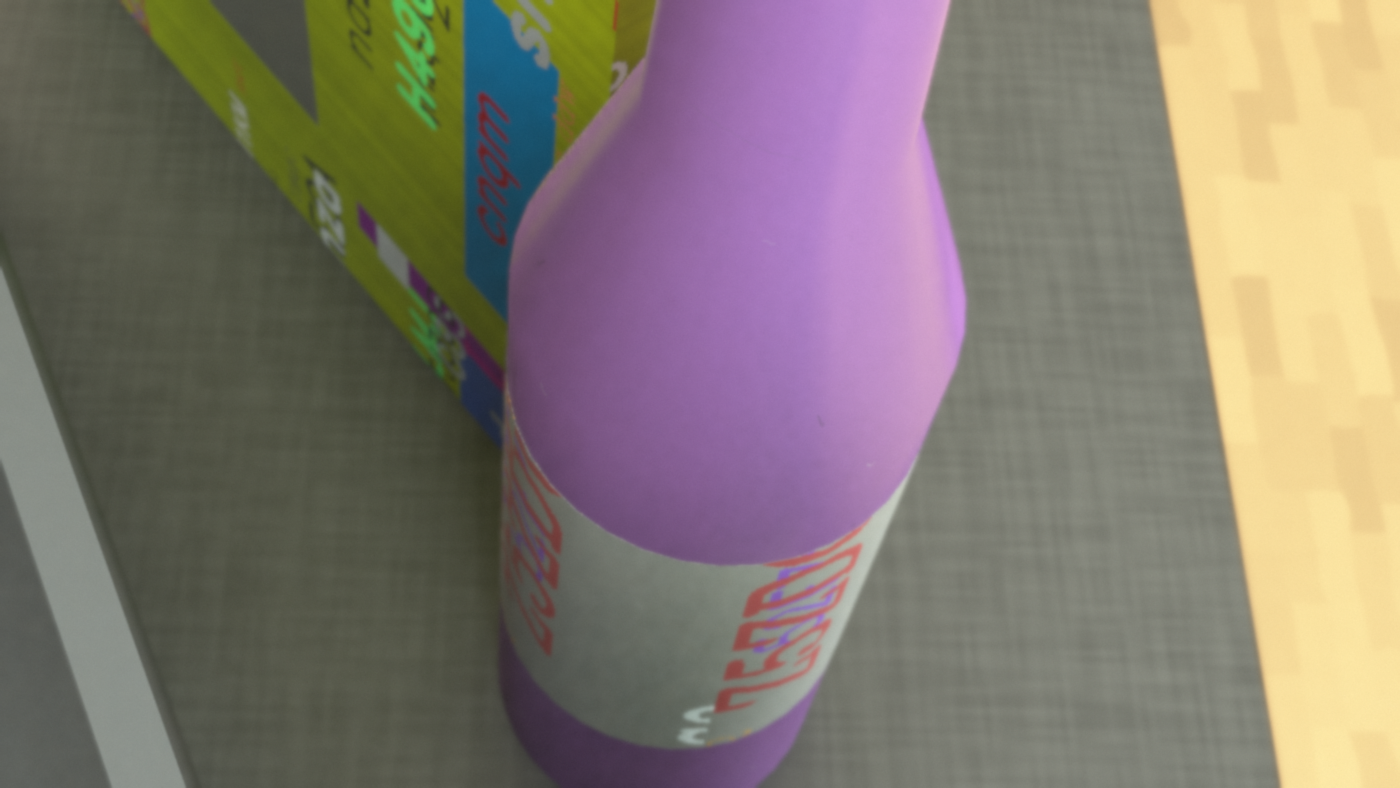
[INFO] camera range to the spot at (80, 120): 42.7 centimetres
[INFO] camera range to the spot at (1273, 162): 133.1 centimetres
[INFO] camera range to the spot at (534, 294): 24.8 centimetres
